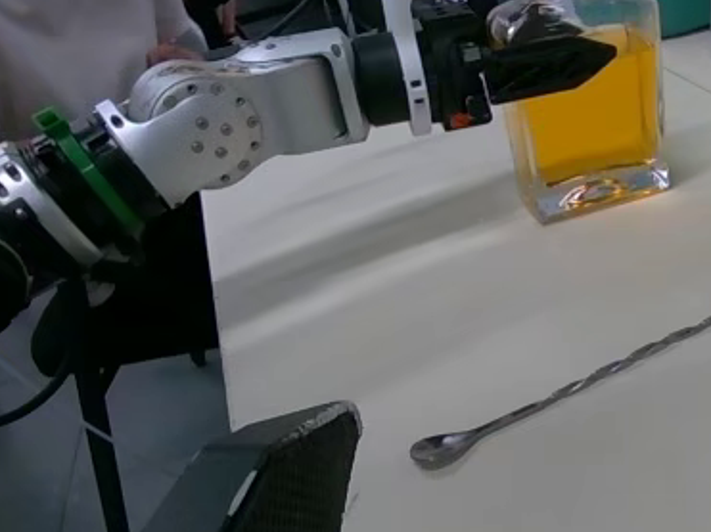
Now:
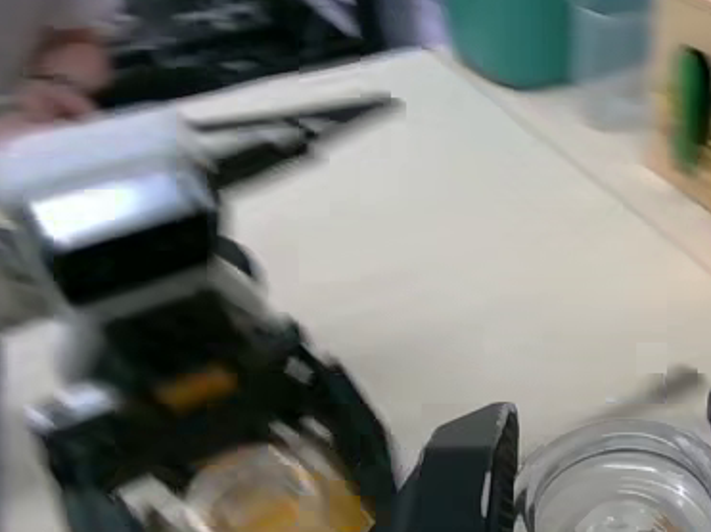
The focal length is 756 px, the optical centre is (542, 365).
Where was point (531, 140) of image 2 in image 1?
[671, 77]
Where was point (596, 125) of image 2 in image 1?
out of view
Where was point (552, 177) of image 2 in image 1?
[694, 104]
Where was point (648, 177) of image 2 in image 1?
out of view
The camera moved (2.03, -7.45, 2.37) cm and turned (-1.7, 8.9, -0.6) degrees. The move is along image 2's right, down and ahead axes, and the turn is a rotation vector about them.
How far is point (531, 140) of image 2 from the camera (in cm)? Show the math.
Match in image 1: (671, 77)
Lens distortion: small
With the camera's turn undone = (671, 77) rotated by (1.7, -8.9, 0.6) degrees = (556, 56)
Shift in y = 56 - 140 = -84 px
Pixels from centre = 56 - 365 = -309 px
Depth = (focal length × move down - pixels from centre × move ahead) / shift = (756 × (-7.45) - (-309) × 2.37) / (-84) = (-5632.2 - (-732.33)) / (-84) = -4899.87 / (-84) = 58.3 cm
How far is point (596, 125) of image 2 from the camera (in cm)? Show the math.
Match in image 1: out of view, so can't triangulate
Estimated depth ≈ 59.6 cm
